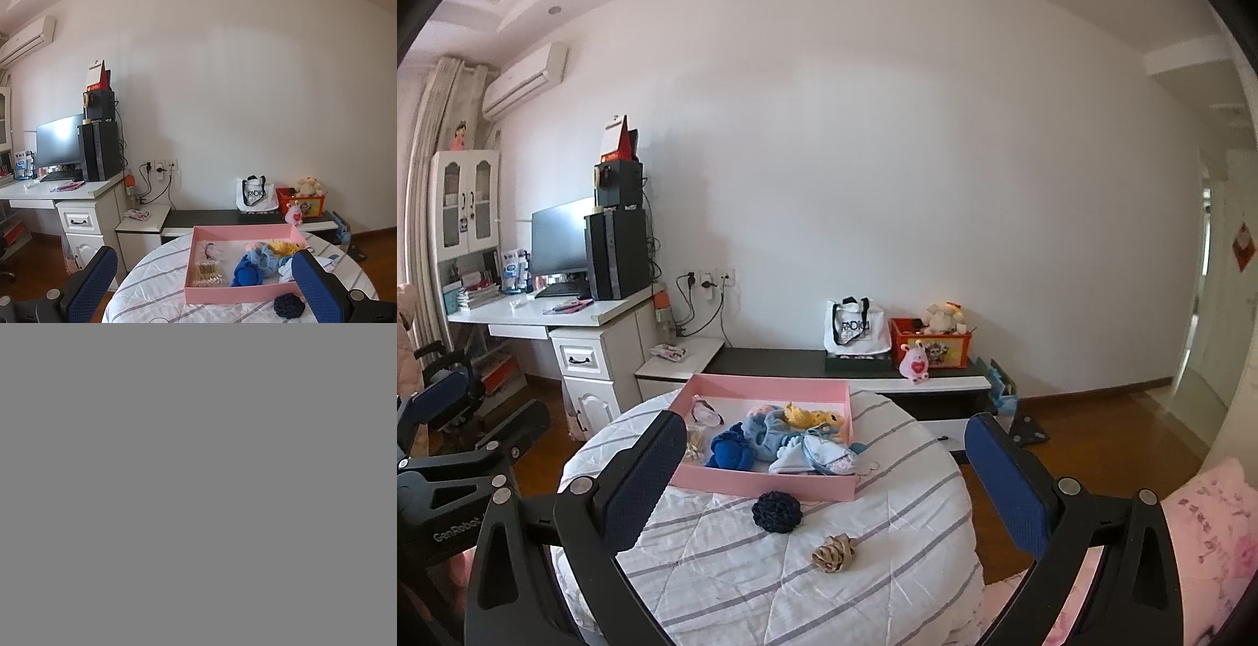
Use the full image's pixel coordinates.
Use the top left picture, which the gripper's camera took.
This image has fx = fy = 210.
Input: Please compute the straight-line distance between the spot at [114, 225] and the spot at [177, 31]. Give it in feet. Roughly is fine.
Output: 4 ft
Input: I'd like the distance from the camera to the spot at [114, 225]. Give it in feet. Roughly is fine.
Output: That's 4 ft.
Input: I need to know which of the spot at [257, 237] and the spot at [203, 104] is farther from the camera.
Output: The spot at [203, 104] is more distant.
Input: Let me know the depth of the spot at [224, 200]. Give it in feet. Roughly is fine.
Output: 5 ft or so.
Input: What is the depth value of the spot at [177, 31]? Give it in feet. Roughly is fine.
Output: The camera is 4 ft from the spot at [177, 31].
